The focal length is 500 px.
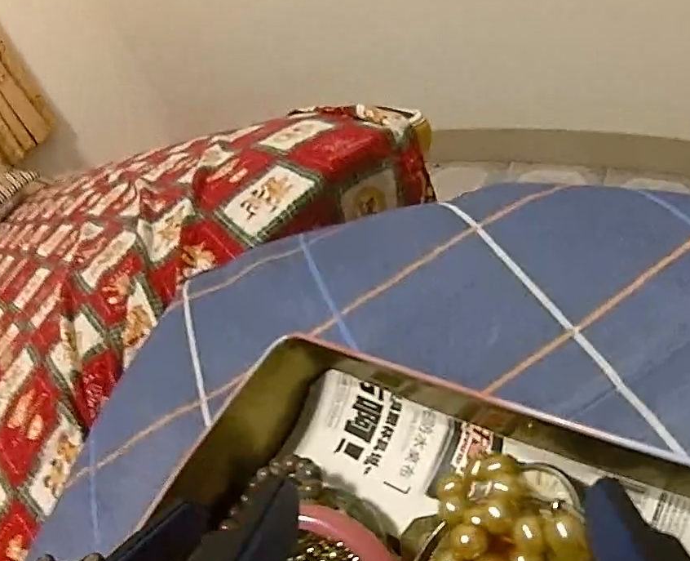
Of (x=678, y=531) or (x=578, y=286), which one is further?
(x=578, y=286)

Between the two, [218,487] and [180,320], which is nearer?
[218,487]

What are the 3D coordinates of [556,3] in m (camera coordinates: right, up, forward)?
(0.465, 0.691, 0.997)

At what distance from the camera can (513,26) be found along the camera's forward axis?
110.6cm

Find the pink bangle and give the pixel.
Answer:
[360,535]

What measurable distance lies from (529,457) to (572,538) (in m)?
0.054

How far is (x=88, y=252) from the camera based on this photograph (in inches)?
22.63

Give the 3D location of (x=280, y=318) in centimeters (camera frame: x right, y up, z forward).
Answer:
(-3.8, -2.2, 29.1)

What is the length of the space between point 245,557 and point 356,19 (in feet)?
4.874

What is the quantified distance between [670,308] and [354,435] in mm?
153

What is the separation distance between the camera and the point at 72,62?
1.856m

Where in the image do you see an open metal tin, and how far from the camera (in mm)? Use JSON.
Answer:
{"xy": [279, 388], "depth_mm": 222}

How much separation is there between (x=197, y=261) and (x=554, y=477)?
0.343m

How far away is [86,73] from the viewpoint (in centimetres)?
191.8

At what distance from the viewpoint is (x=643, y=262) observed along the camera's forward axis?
0.681ft

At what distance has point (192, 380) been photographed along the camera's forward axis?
0.287m

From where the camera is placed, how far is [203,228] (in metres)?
0.445

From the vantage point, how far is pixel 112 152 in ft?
7.020

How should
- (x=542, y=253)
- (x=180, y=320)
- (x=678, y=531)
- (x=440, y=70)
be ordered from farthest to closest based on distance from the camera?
(x=440, y=70) > (x=180, y=320) > (x=542, y=253) > (x=678, y=531)
